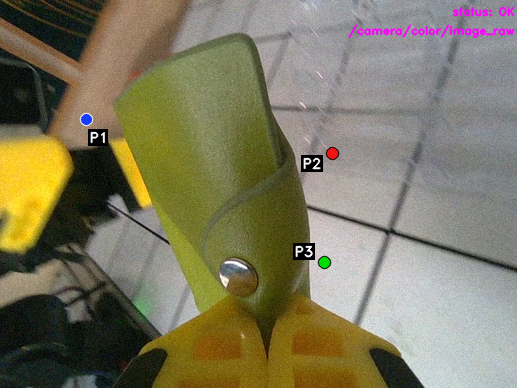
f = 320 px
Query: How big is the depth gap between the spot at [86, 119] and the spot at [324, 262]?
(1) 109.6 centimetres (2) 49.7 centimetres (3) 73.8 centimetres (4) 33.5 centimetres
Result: 4
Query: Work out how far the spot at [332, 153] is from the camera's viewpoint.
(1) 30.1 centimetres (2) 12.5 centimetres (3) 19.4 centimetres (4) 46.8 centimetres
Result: 1
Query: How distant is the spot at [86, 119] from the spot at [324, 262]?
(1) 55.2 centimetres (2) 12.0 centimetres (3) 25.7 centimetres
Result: 1
